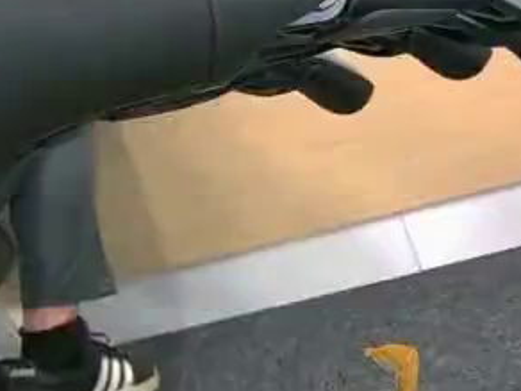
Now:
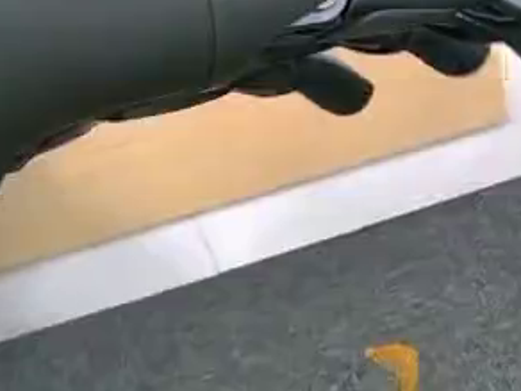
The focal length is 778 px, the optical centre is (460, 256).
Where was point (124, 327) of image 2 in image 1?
[329, 316]
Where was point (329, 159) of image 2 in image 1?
out of view
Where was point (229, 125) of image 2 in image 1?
[439, 127]
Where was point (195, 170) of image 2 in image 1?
[404, 170]
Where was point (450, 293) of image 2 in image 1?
out of view
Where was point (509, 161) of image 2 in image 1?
out of view
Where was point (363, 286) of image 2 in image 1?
out of view
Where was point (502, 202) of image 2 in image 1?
out of view
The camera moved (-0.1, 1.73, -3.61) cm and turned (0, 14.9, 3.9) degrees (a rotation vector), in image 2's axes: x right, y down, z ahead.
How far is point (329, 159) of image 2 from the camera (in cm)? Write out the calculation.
In image 1: out of view, so can't triangulate
Estimated depth ≈ 151.4 cm
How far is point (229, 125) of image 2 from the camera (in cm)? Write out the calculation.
In image 1: (439, 127)
Lens distortion: small
With the camera's turn undone = (439, 127) rotated by (0, -14.9, -3.9) degrees = (221, 130)
Parallax in x = 221 - 229 = -8 px, too small to triangulate
Estimated depth ≈ 144.0 cm
